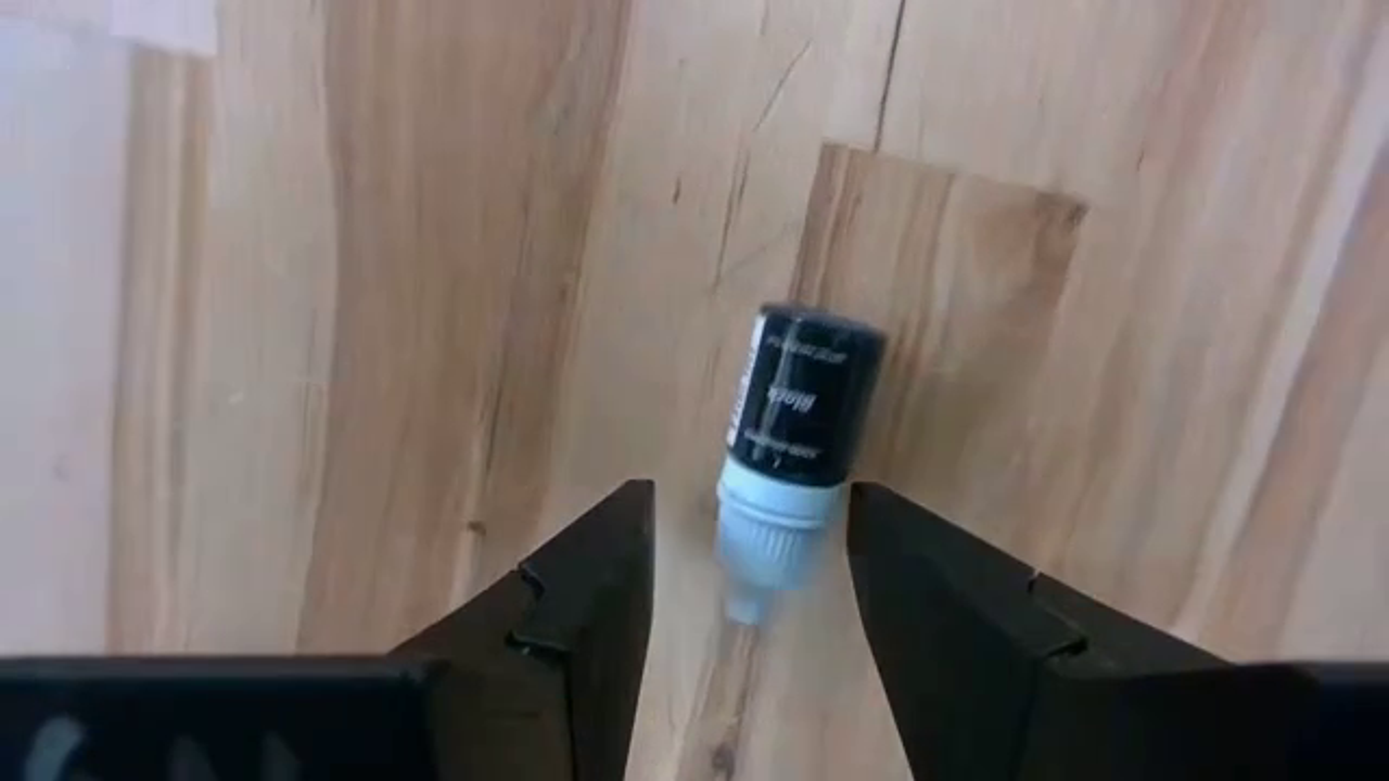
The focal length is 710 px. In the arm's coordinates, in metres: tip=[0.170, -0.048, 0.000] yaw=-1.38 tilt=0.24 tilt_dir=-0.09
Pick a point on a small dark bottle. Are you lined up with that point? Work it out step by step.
Small dark bottle: at (793, 424)
Where the gripper would land: (765, 519)
Gap right in the picture: about 0.002 m
Gap up in the picture: about 0.017 m
Picture right, in the arm's axes = (cos(yaw), sin(yaw)) = (cos(-1.38), sin(-1.38)) = (0.190, -0.982)
Picture up, in the arm's axes = (-sin(yaw), cos(yaw)) = (0.982, 0.190)
Move = gap right * picture right + gap up * picture up = 0.002 * (0.190, -0.982) + 0.017 * (0.982, 0.190) = (0.017, 0.001) m
Target = tip + move = (0.170, -0.048) + (0.017, 0.001) = (0.187, -0.047) m
Distance to move = sqrt(0.017^2 + 0.001^2) = 0.017 m
Lined up (within 0.02 m)? 0.017 < 0.02, so yes
